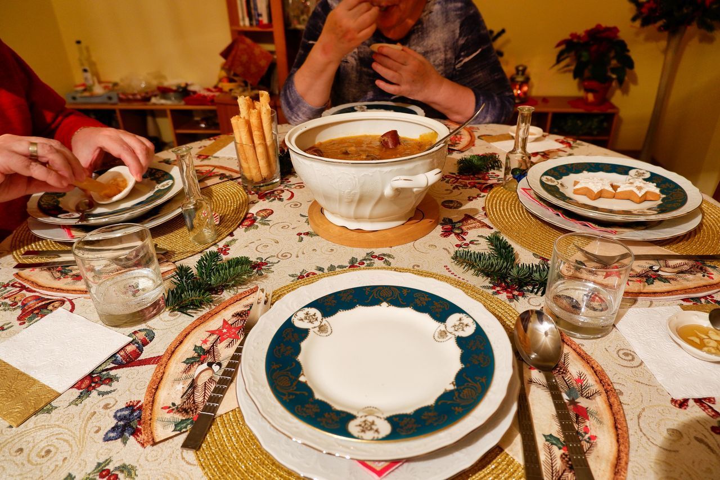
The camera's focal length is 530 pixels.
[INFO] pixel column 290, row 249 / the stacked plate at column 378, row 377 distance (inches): 12.0
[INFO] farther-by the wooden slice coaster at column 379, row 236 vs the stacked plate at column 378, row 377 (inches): 10.3
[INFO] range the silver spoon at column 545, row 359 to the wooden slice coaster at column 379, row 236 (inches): 11.6
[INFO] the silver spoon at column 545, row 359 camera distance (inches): 20.9
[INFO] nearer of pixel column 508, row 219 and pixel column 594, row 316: pixel column 594, row 316
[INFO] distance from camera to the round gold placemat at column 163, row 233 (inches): 31.1
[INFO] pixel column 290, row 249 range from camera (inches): 29.3
